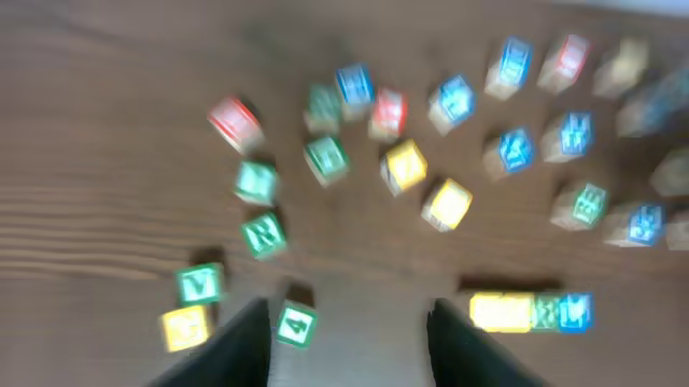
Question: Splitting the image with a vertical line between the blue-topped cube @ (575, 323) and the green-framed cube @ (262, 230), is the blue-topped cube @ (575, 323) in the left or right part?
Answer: Right

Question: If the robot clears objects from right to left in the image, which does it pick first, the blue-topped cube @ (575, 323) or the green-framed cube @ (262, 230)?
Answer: The blue-topped cube

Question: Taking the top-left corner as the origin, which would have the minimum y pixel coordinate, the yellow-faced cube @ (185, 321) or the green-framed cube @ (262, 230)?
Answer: The green-framed cube

